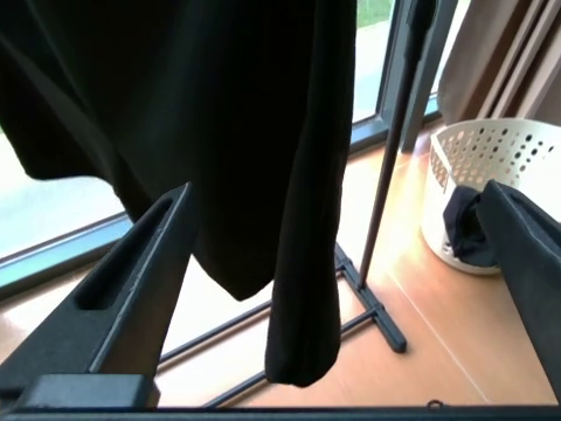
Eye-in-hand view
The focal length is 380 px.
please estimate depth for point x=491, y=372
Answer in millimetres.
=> Approx. 947 millimetres
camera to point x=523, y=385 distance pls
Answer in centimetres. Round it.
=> Approx. 92 centimetres
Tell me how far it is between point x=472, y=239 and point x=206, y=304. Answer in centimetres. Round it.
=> Approx. 77 centimetres
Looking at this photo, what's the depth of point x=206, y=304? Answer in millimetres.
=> Approx. 1137 millimetres
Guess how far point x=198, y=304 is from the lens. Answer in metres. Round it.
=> Approx. 1.14 metres
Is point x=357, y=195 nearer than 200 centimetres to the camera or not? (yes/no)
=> Yes
